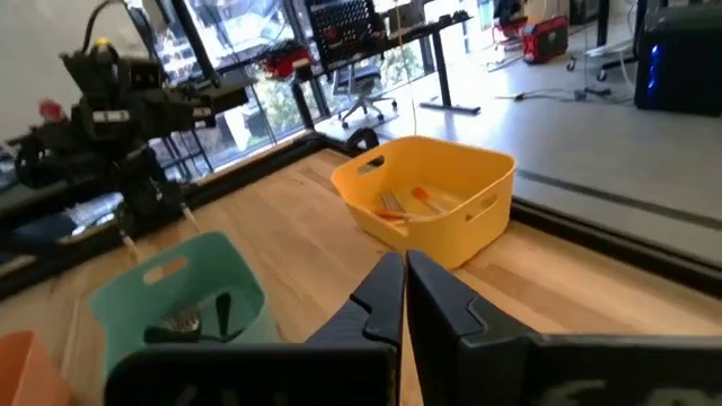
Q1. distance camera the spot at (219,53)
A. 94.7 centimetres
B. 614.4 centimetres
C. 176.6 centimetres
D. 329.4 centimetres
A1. D. 329.4 centimetres

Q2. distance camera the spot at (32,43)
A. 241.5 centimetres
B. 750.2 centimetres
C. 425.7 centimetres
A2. A. 241.5 centimetres

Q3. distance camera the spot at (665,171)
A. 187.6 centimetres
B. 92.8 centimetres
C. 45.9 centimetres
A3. A. 187.6 centimetres

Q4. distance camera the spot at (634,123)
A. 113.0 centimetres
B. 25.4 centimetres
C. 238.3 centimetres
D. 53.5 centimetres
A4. C. 238.3 centimetres

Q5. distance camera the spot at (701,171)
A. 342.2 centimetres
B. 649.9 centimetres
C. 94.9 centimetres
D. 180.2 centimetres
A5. D. 180.2 centimetres

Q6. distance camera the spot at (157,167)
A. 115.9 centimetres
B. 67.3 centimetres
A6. B. 67.3 centimetres

